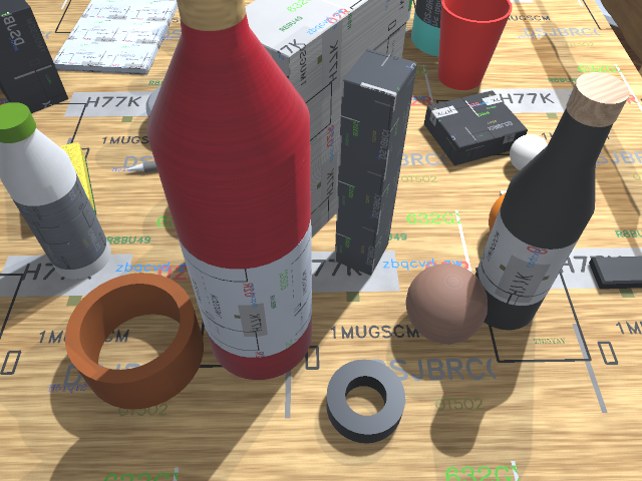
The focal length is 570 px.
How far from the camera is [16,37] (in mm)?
607

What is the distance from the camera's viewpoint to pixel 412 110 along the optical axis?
0.680 meters

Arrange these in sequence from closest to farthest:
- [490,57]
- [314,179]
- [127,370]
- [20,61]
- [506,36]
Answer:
[127,370], [314,179], [20,61], [490,57], [506,36]

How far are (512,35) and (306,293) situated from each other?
1.831 feet

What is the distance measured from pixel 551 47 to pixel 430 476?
597mm

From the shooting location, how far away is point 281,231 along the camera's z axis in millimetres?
331

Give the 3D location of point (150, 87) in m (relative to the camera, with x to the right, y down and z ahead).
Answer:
(-0.209, -0.188, 0.704)

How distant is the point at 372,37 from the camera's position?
45.8 centimetres

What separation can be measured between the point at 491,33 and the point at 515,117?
98mm

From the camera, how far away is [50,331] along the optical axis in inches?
19.37

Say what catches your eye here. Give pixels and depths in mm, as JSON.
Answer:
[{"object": "cup", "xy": [469, 39], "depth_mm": 641}, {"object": "bottle", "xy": [238, 188], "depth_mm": 290}, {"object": "ball", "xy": [446, 304], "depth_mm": 441}]

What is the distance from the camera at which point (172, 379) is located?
43.7 centimetres

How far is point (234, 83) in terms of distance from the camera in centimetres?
26.7

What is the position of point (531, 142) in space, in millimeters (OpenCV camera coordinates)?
(216, -101, 588)

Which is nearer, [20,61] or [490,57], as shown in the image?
[20,61]

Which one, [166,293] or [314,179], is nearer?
[166,293]

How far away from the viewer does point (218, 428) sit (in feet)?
1.445

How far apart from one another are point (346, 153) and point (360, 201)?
0.049 meters
